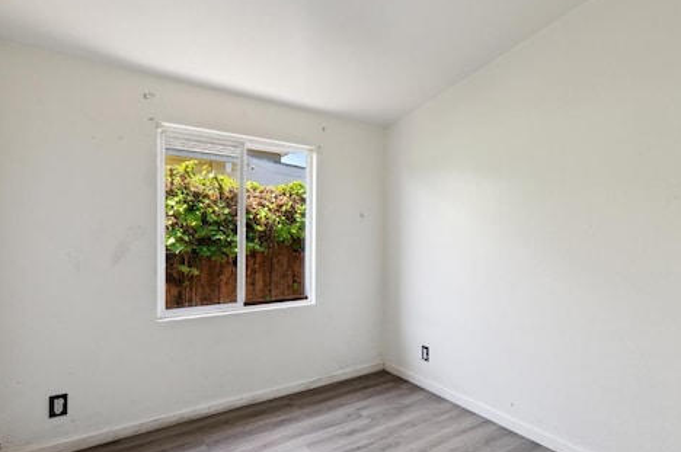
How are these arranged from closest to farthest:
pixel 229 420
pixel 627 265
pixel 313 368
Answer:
pixel 627 265, pixel 229 420, pixel 313 368

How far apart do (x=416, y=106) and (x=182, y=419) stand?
9.88 ft

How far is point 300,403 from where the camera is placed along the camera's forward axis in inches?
116

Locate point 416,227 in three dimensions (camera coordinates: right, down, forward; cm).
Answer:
(69, 1, 329)

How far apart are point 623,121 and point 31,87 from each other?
10.8 ft

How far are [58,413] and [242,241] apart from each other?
147cm

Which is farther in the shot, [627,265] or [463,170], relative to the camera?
[463,170]

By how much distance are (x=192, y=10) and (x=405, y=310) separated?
8.83 ft

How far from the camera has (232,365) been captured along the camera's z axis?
9.43 ft

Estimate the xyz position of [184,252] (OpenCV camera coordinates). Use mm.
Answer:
(-1092, 188, 2797)

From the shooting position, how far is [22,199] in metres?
2.27

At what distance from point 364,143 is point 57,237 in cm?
238

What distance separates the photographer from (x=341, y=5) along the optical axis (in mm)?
2078

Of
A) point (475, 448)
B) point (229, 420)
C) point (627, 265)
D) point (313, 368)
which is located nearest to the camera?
point (627, 265)

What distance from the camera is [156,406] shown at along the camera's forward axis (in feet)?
8.56

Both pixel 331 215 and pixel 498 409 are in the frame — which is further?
pixel 331 215

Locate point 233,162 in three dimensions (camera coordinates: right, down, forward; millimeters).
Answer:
(-799, -488, 2993)

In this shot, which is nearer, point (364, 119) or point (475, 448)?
point (475, 448)

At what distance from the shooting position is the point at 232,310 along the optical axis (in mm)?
2940

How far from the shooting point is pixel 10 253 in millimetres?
2244

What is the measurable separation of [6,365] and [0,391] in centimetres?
14

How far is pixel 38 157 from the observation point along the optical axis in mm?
2310

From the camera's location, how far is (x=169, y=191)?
275 centimetres
